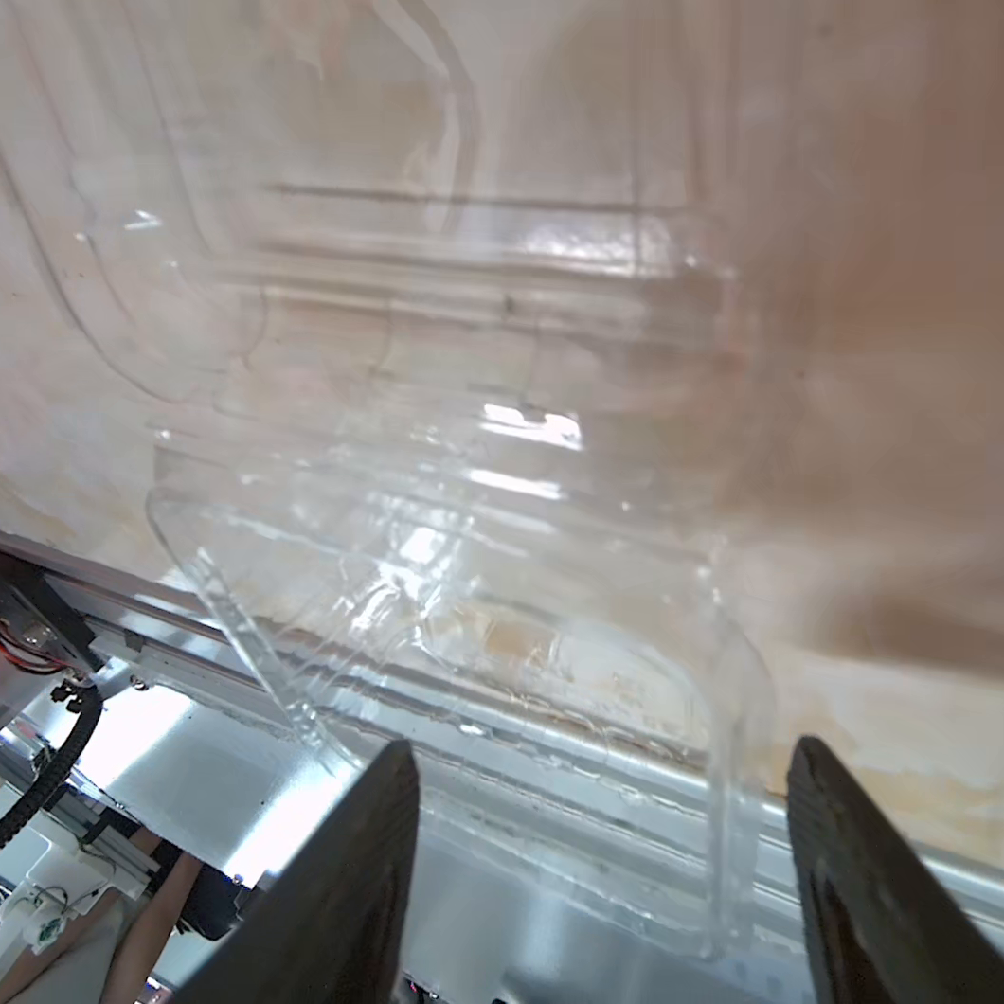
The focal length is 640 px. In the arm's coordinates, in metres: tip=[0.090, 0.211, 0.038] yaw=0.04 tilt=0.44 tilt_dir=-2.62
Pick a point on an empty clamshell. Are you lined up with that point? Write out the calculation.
Empty clamshell: pixel (471, 509)
Going straight down, the gripper lands at: (662, 613)
Offset right in the picture ≈ -0.040 m
Offset up in the picture ≈ 0.011 m
Picture right, in the arm's axes = (cos(yaw), sin(yaw)) = (cos(0.04), sin(0.04)) = (0.999, 0.040)
Picture up, in the arm's axes = (-sin(yaw), cos(yaw)) = (-0.040, 0.999)
Move = offset right × picture right + offset up × picture up = -0.040 × (0.999, 0.040) + 0.011 × (-0.040, 0.999) = (-0.040, 0.009) m
New position = tip + move = (0.090, 0.211) + (-0.040, 0.009) = (0.050, 0.220) m
Distance to move = √((-0.040)² + 0.009²) = 0.041 m
Lined up (within 0.02 m)? 0.041 ≥ 0.02, so no
